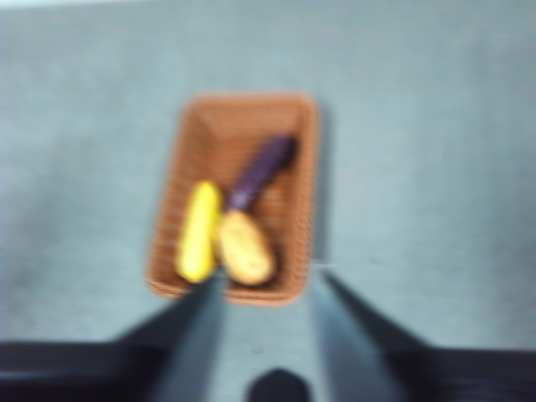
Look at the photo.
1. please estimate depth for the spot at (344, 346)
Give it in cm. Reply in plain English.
The depth is 9.5 cm.
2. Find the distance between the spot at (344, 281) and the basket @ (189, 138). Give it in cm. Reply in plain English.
About 28.5 cm apart.
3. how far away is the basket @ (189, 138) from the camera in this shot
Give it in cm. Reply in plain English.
It's 52.5 cm away.
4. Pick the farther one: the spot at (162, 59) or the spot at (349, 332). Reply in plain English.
The spot at (162, 59) is deeper.
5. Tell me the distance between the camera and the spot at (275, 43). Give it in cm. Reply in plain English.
Close to 66.6 cm.
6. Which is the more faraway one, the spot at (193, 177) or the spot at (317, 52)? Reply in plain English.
The spot at (317, 52) is further.
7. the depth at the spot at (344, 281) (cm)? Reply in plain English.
Looks like 48.0 cm.
